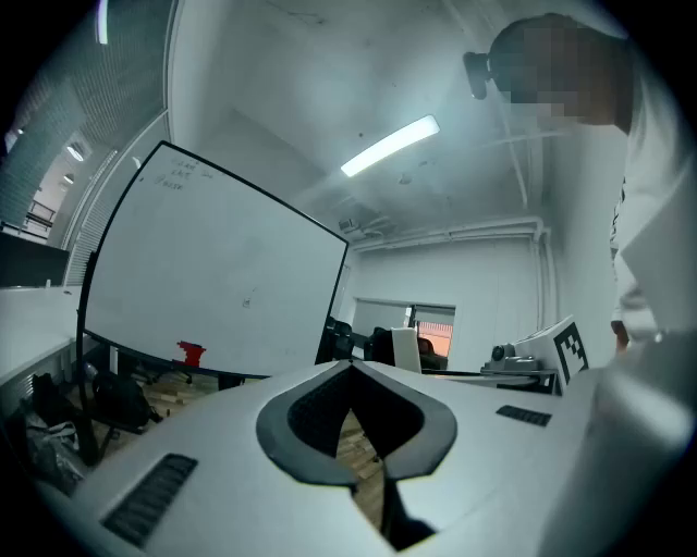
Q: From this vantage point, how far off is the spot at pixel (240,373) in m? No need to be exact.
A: 0.6
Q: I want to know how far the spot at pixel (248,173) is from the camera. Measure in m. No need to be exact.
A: 2.0
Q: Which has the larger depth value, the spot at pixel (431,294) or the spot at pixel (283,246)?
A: spot at pixel (431,294)
